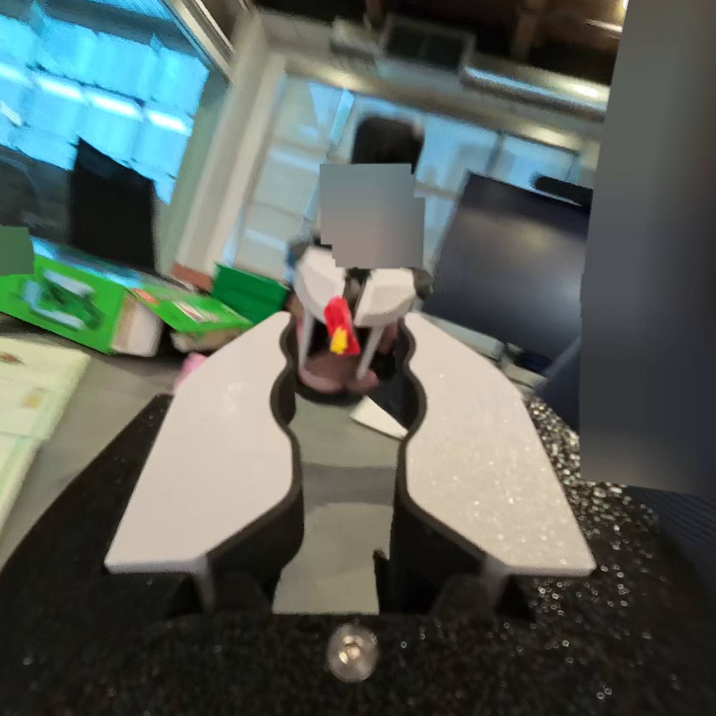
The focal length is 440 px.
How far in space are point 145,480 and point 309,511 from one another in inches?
9.37

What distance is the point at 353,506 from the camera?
12.86 inches

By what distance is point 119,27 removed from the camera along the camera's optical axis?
4359 millimetres

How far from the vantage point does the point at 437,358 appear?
10.7 cm

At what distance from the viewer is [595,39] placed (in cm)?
328.0

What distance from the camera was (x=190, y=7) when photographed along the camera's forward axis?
10.730ft

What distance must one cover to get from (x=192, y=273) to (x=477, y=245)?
230.9 cm

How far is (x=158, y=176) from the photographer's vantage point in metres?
4.612

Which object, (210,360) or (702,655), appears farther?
(210,360)

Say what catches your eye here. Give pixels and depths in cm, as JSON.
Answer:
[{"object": "green box", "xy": [53, 295], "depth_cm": 45.6}]

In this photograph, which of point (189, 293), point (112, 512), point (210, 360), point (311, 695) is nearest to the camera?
point (311, 695)

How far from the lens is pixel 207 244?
14.723ft

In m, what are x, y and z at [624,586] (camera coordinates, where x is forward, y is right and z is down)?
(0.062, 0.036, 0.031)

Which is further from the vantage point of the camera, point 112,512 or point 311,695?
point 112,512

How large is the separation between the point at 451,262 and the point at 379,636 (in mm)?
2984

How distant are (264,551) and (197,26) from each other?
14.713ft

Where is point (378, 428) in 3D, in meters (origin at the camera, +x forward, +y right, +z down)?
(0.549, 0.024, 0.087)

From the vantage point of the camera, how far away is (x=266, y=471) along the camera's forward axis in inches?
3.00
